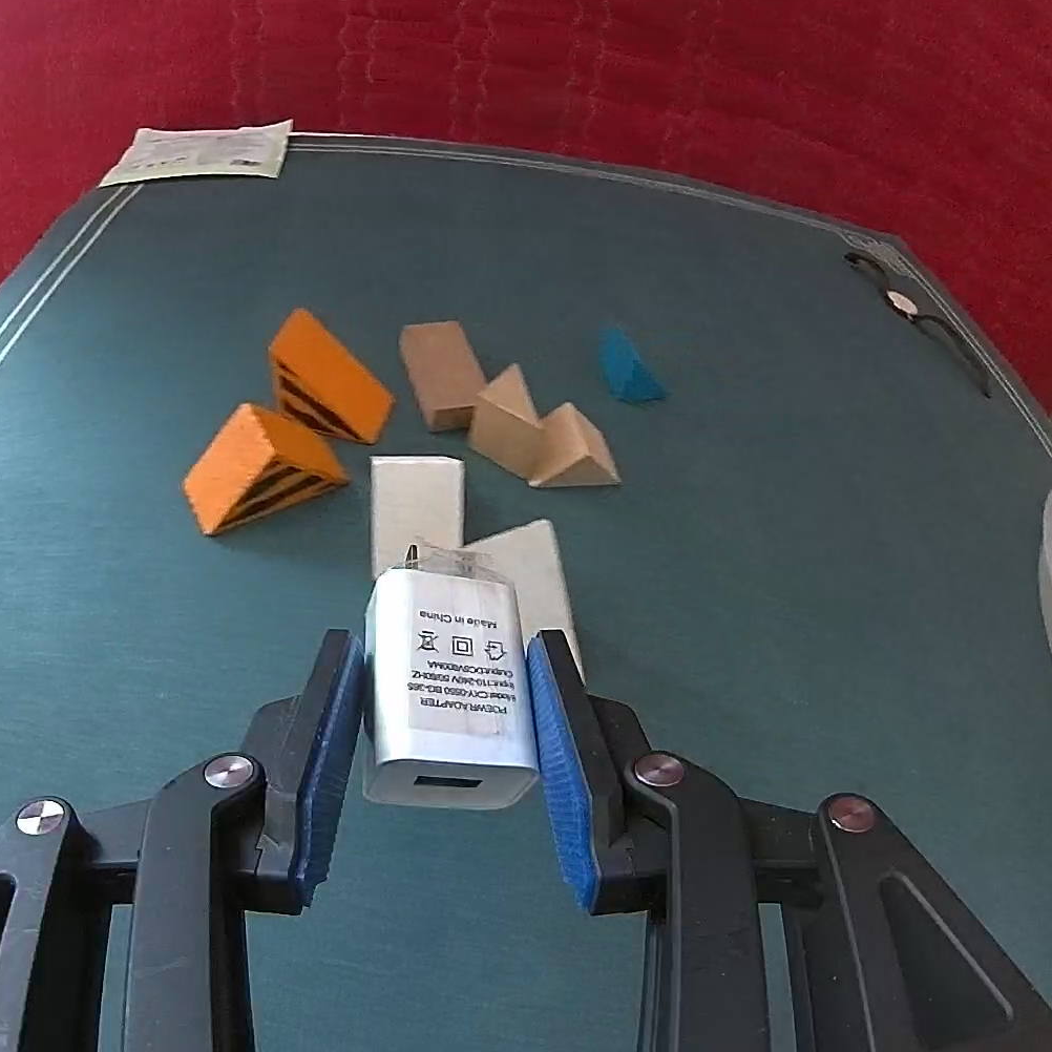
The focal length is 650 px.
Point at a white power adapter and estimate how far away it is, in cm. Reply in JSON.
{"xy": [450, 688], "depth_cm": 10.3}
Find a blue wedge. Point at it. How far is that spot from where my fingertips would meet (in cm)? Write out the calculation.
Where the fingertips would meet: at (449, 646), depth ≈ 13.1 cm
Blue wedge: at (627, 367), depth ≈ 28.6 cm
Forward = object depth − fingertip depth = 28.6 − 13.1 = 15.5 cm
Right of the fingertips ≈ 8.1 cm
Down from the fingertips ≈ -8.5 cm
Distance = √(forward² + right² + down²) = √(15.5² + 8.1² + (-8.5)²) = 19.4 cm
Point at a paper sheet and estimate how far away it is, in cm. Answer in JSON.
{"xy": [202, 154], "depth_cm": 44.6}
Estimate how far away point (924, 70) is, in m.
0.415
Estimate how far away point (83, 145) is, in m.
0.506
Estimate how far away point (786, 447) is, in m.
0.290
